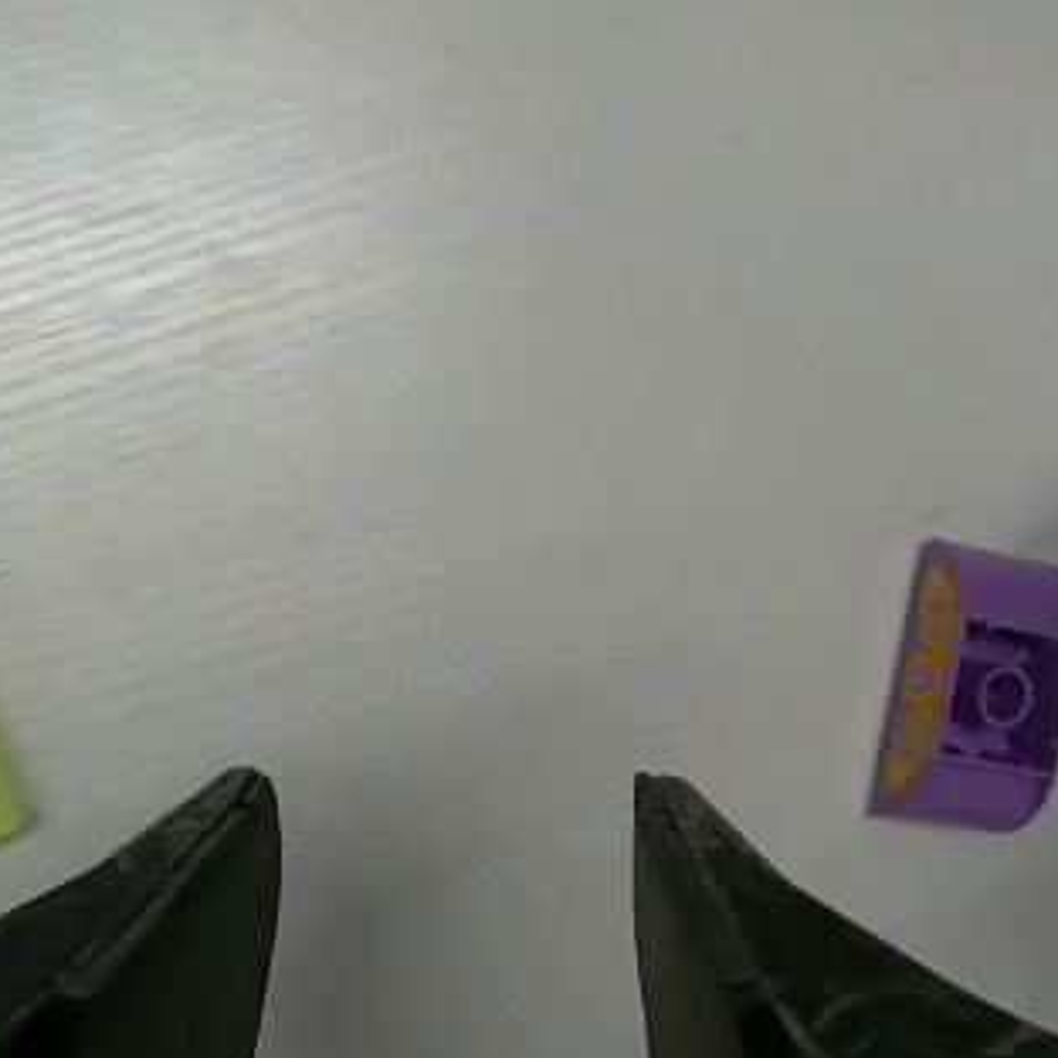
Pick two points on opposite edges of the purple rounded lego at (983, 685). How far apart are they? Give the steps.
Real span ~ 5.8 cm
Edges: (956, 822), (1009, 556)
Span in pixels = sqrt((1009 - 956)**2 + (822 - 556)**2) = 271 px
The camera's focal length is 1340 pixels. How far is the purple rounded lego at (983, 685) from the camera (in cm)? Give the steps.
Depth = focal length * real span / span in pixels = 1340 * 5.8 / 271 = 28.7 cm
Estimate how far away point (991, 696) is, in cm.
28.5
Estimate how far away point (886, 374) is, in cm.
27.7
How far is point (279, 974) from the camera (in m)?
0.261
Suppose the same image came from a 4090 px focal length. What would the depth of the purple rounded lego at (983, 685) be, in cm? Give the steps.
Depth = focal length * real span / span in pixels = 4090 * 5.8 / 271 = 87.5 cm
